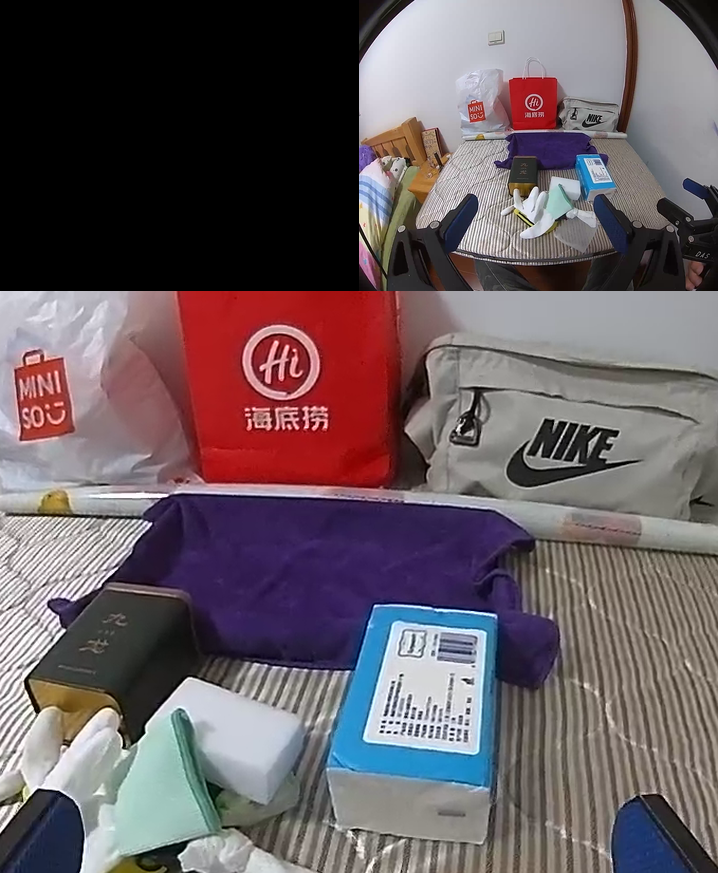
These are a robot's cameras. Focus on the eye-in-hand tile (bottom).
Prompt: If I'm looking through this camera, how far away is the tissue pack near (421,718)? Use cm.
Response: 36.4 centimeters

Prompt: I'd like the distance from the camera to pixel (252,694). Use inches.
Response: 18.7 inches

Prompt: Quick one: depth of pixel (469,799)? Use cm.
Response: 33.1 centimeters

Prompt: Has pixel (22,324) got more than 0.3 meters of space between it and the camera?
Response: yes

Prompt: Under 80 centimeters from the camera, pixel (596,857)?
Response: yes

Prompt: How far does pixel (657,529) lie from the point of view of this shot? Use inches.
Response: 24.6 inches

